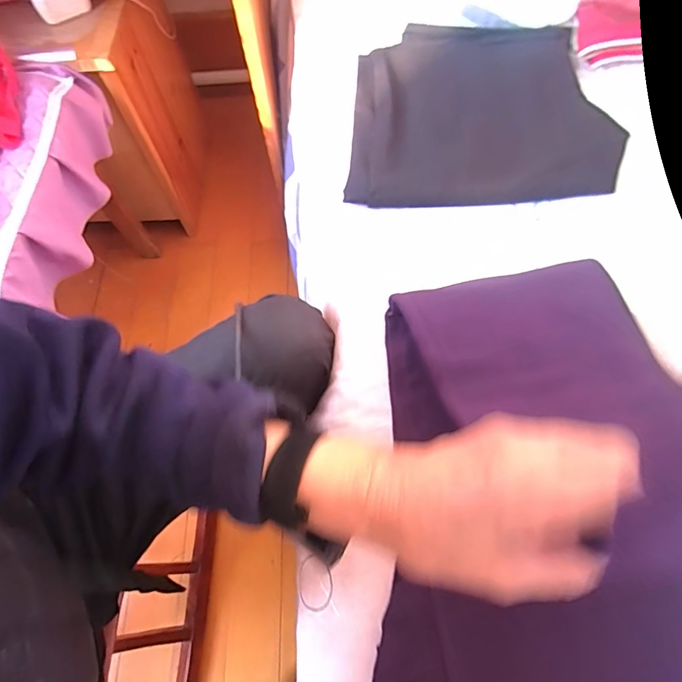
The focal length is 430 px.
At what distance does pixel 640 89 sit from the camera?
56.8 centimetres

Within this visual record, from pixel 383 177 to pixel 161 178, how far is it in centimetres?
60.8

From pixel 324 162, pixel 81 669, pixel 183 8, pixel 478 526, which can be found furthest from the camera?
pixel 183 8

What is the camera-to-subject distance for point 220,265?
1.052 m

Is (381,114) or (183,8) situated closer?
(381,114)

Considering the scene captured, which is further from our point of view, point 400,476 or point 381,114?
point 381,114

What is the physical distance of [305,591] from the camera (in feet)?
1.263

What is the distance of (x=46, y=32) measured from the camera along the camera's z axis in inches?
27.59

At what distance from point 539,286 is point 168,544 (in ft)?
2.430

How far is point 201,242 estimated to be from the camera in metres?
1.064

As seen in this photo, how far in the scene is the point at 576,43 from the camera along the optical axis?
54.9cm

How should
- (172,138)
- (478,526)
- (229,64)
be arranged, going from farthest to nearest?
(229,64)
(172,138)
(478,526)

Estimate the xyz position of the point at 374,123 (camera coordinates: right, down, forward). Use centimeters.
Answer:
(4.0, -26.0, 51.4)

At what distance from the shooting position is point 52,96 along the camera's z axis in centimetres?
63.0

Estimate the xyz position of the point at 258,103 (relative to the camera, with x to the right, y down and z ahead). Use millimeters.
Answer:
(-144, -419, 758)

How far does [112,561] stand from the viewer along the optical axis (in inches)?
16.09

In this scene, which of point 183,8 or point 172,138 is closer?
point 172,138

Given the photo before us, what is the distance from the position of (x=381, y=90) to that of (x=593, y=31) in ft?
0.897

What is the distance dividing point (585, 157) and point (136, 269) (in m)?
0.948

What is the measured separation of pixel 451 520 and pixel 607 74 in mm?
627

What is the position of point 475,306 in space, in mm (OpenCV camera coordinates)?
(112, -29, 358)

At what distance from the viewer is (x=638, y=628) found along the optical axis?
315 mm

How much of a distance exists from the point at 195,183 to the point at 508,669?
3.641 feet
